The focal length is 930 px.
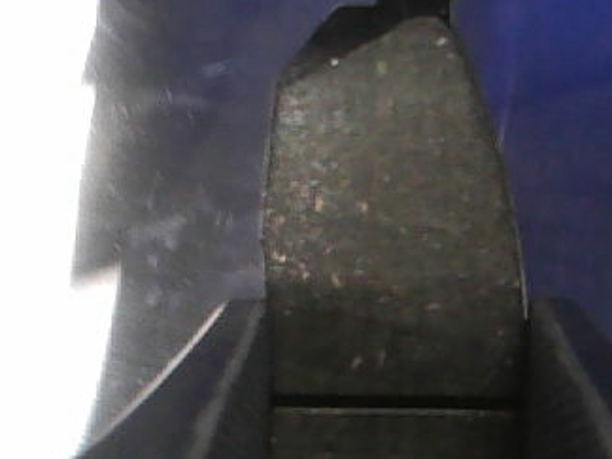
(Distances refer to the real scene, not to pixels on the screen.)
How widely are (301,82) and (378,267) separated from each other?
28mm

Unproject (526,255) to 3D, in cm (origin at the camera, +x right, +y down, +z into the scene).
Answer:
(7.4, 0.9, 31.2)

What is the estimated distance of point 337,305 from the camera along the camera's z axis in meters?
0.120

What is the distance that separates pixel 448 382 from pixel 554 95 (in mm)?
252

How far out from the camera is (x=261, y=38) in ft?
1.270

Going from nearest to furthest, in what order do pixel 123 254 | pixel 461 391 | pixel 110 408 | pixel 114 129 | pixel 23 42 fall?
1. pixel 461 391
2. pixel 110 408
3. pixel 123 254
4. pixel 114 129
5. pixel 23 42

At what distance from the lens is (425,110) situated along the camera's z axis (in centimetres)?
12.7

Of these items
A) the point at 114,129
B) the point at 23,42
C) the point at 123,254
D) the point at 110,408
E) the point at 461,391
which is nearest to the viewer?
the point at 461,391

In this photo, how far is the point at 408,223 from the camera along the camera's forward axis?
12.3 cm

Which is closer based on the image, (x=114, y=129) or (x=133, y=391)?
(x=133, y=391)

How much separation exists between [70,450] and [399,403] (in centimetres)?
21.2

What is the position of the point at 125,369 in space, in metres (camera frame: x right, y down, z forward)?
(-0.057, 0.044, 0.316)

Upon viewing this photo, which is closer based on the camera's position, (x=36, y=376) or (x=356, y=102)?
(x=356, y=102)

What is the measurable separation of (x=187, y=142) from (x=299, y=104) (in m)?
0.240

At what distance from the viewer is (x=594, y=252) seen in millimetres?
308

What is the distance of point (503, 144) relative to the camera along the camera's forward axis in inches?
13.31

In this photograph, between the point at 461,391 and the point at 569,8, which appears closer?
the point at 461,391

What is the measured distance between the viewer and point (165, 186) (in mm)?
354

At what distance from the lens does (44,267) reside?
0.344m

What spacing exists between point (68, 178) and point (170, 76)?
0.058 metres

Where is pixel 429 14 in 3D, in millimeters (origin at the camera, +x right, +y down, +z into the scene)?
(18, -31, 130)

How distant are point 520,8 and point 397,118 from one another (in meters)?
0.269

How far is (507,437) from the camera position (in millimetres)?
115
